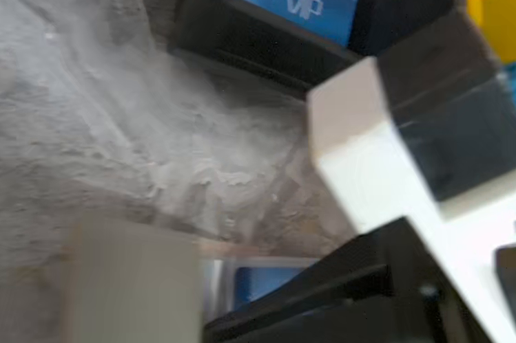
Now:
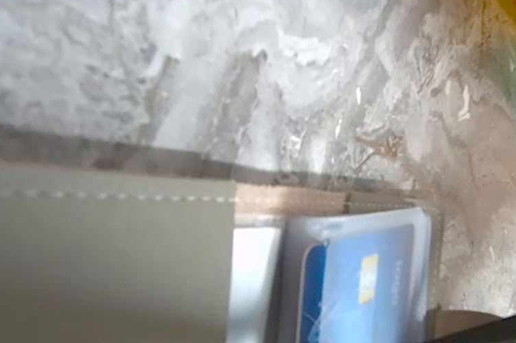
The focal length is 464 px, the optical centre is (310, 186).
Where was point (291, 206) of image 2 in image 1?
[229, 251]
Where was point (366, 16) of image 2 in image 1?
[276, 156]
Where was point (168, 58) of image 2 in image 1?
[159, 189]
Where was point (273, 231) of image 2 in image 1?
[220, 262]
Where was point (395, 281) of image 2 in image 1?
hidden
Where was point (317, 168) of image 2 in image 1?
[247, 235]
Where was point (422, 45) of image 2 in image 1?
hidden
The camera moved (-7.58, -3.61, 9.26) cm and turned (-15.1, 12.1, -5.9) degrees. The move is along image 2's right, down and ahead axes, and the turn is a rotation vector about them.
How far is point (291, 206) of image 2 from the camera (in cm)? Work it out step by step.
Match in image 1: (229, 251)
Lens distortion: small
Without the rotation = (229, 251) rotated by (15.1, -12.1, 5.9) degrees = (122, 113)
Parallax in x = 122 - 291 = -169 px
Pixels from centre = 122 - 310 = -188 px
Depth = (focal length * move right - pixels from centre * move ahead) / parallax = (464 * (-7.58) - (-188) * 9.26) / (-169) = (-3517.12 - (-1740.88)) / (-169) = -1776.24 / (-169) = 10.5 cm
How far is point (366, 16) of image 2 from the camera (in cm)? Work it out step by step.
Match in image 1: (276, 156)
Lens distortion: small, but non-square pixels can throw off triangulation
Depth: about 12.3 cm
